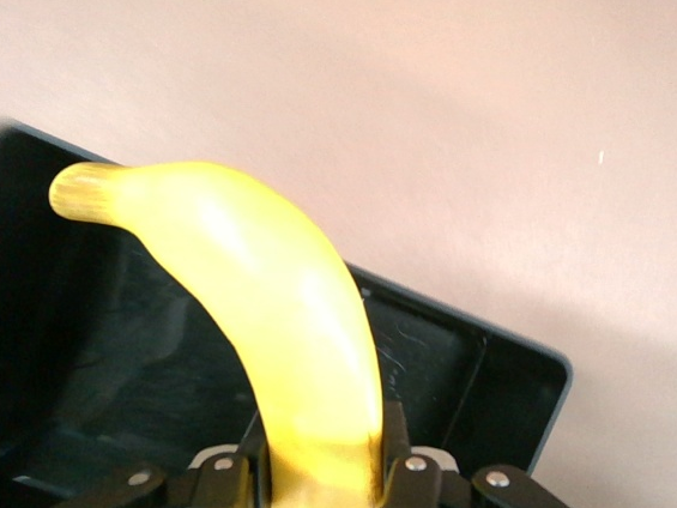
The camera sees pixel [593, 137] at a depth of thirty-four centimetres.
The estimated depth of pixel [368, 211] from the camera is thirty-three centimetres.
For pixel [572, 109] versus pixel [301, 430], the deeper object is pixel [572, 109].
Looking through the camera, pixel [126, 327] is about thirty-three centimetres away.
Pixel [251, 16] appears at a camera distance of thirty-three centimetres.
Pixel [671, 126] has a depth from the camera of thirty-four centimetres.
